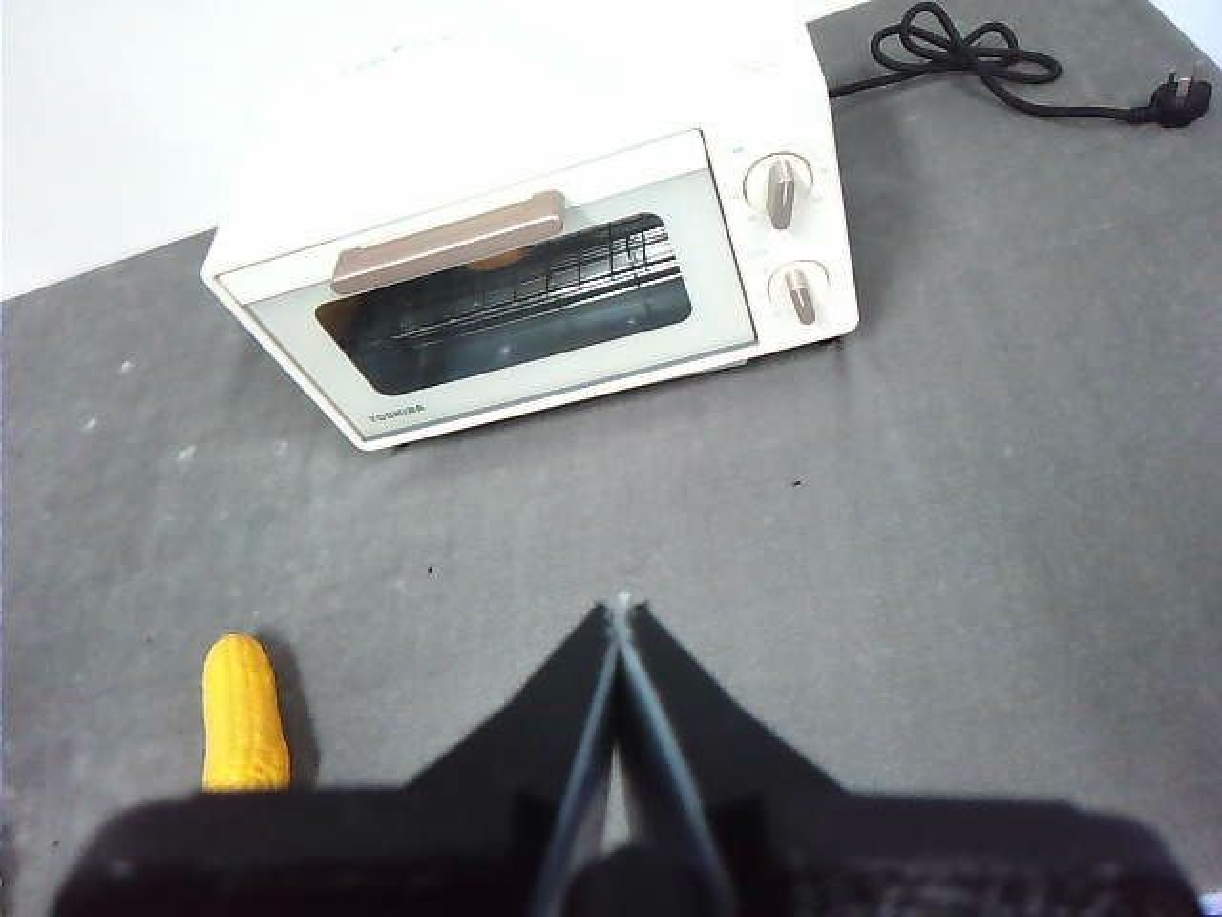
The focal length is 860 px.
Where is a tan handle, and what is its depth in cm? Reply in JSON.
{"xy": [510, 228], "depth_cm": 44.7}
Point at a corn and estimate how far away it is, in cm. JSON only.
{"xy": [243, 736], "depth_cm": 49.2}
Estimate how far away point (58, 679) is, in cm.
60.8
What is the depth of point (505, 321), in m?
0.540
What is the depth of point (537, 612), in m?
0.528
